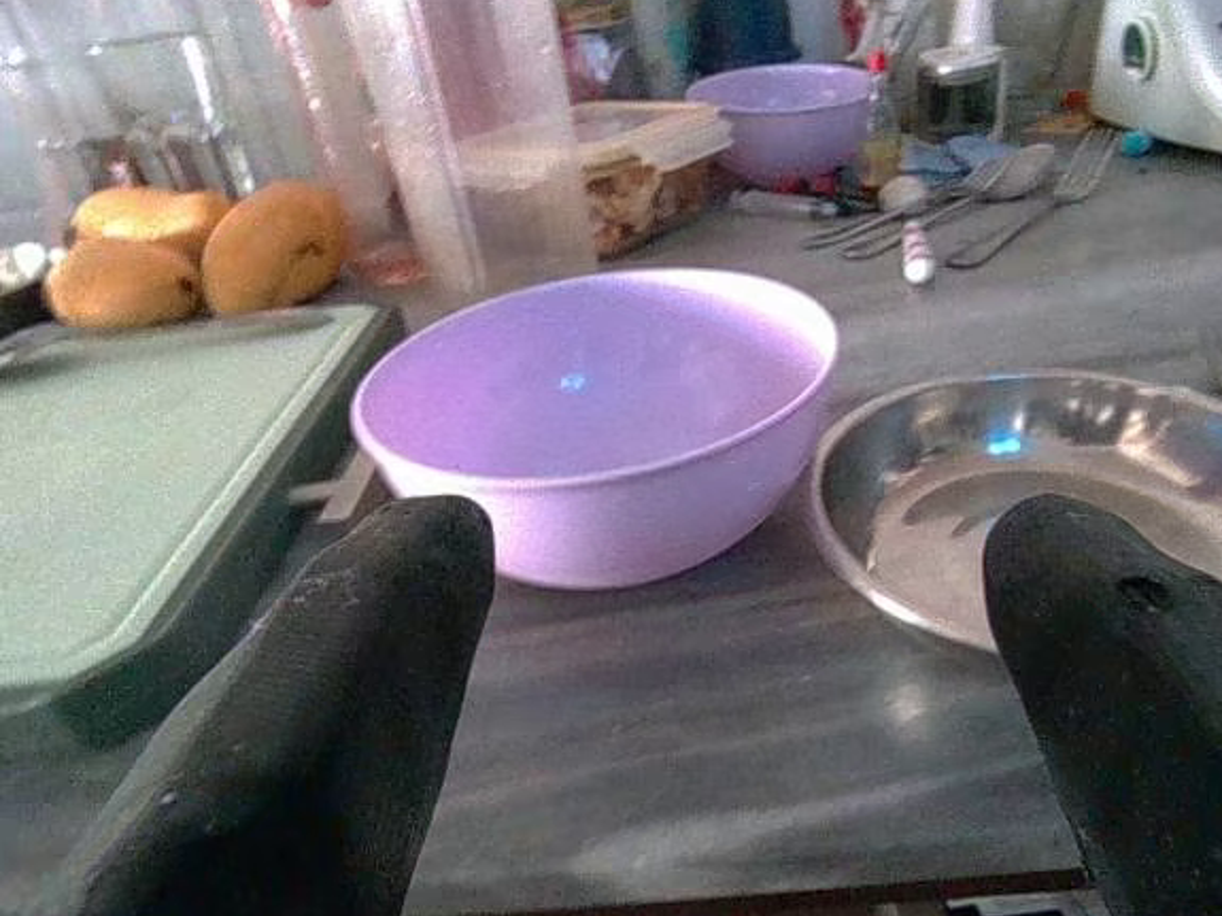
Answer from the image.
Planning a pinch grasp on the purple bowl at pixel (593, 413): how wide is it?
Something like 113 millimeters.
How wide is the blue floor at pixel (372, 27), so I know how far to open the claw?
I don't see the blue floor anywhere in the frame.
